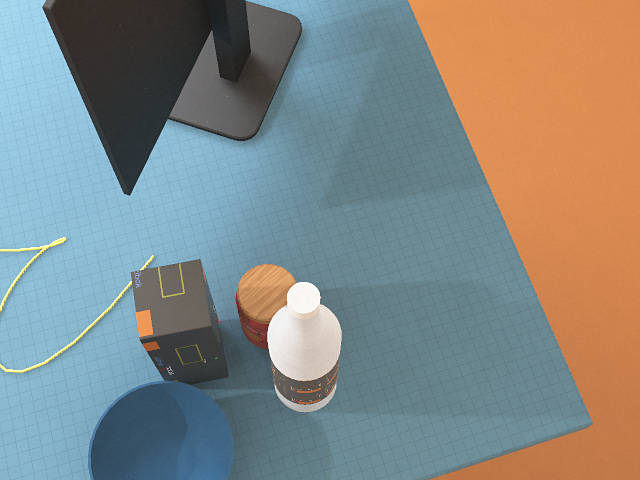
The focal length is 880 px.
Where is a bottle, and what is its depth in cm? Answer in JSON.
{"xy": [304, 350], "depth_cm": 85.9}
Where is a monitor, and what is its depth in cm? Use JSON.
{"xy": [156, 60], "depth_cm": 98.1}
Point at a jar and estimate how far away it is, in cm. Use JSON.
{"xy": [261, 300], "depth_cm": 99.1}
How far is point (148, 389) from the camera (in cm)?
101.4
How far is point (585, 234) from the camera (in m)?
1.93
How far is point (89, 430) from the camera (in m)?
1.04
